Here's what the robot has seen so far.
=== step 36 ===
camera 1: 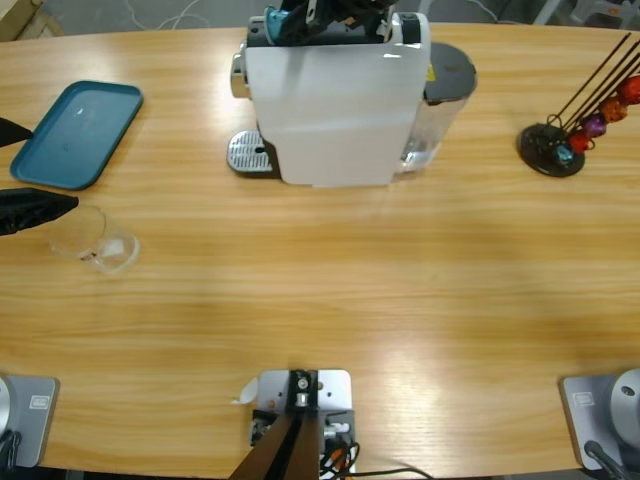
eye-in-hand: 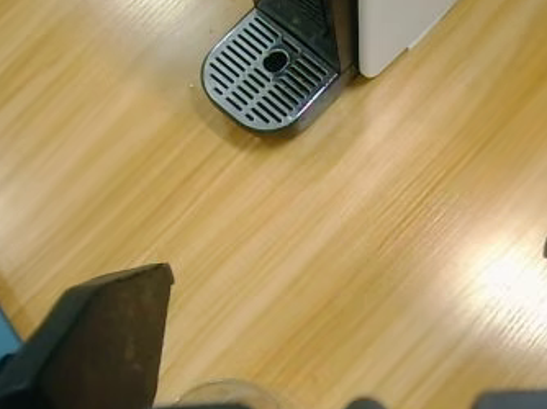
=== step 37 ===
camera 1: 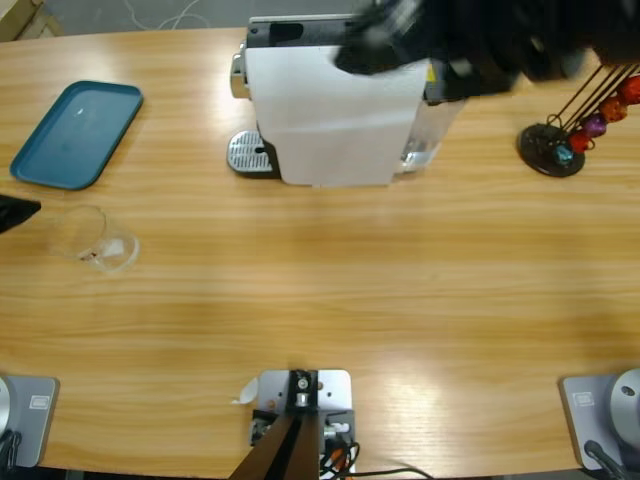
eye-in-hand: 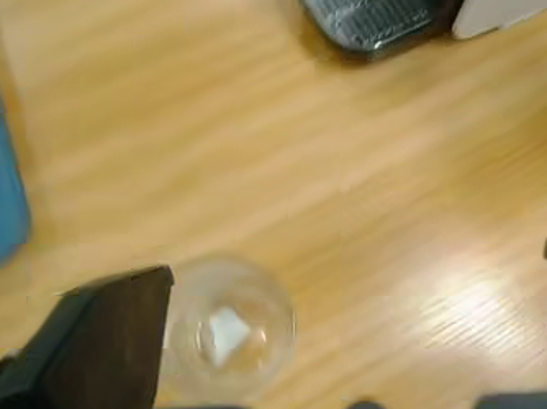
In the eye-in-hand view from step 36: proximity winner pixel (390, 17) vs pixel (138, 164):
pixel (390, 17)
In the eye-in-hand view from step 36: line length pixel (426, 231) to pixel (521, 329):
9.7 centimeters
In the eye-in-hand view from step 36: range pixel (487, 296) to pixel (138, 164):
27.6 centimeters
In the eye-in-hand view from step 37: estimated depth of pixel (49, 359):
8.2 centimeters
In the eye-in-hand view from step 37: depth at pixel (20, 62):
37.3 centimeters
